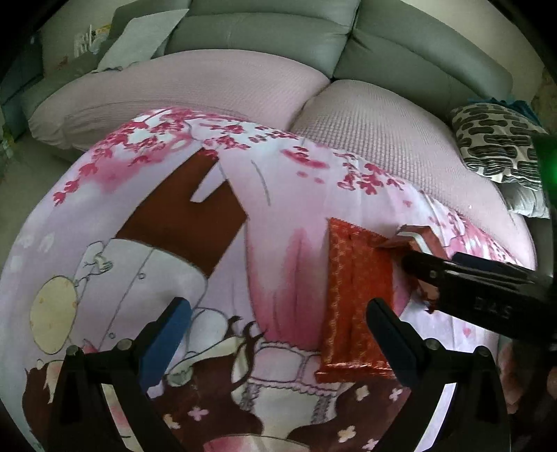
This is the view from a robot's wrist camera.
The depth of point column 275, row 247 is 0.146 m.
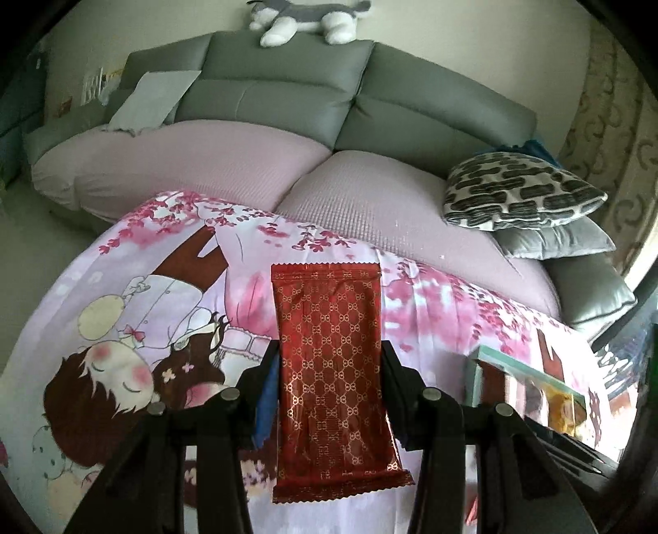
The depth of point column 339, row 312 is 0.104 m.
